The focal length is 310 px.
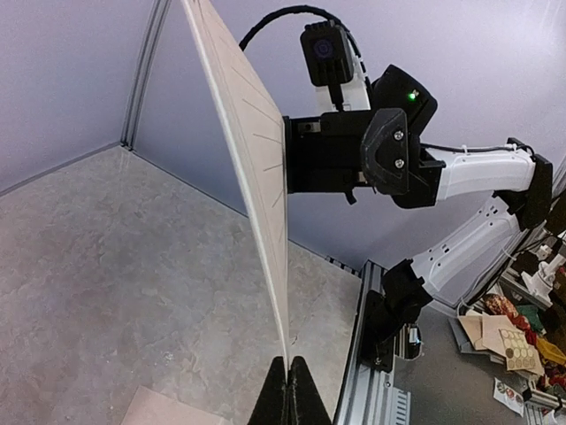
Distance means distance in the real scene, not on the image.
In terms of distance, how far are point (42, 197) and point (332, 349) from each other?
2.009 ft

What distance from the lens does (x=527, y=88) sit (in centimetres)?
47.6

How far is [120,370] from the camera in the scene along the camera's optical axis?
323mm

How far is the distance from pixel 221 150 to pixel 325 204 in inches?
11.14

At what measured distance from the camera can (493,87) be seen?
1.651 ft

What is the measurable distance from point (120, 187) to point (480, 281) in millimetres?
885

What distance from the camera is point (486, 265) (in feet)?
2.17

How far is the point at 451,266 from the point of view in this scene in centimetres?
44.5

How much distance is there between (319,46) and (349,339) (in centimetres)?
47.7

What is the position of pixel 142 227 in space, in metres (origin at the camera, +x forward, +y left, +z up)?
(0.548, 0.265, -0.028)

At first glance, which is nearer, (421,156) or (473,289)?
(421,156)

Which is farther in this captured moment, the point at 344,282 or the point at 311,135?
the point at 344,282

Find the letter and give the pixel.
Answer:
(262,159)

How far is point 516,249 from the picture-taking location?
59.5 centimetres

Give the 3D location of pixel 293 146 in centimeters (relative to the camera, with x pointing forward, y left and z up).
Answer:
(27.3, -0.8, 5.9)

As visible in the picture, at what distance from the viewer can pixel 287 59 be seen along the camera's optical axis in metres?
0.61

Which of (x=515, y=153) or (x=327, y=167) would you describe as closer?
(x=327, y=167)

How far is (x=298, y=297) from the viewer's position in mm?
567
